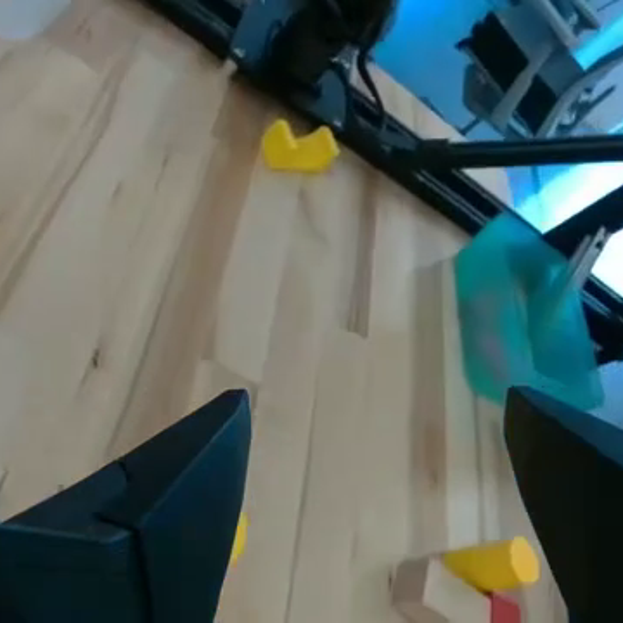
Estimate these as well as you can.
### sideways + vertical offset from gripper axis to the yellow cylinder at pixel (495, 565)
10.1cm to the right, 22.3cm down

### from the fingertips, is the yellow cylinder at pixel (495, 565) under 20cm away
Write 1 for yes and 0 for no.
0

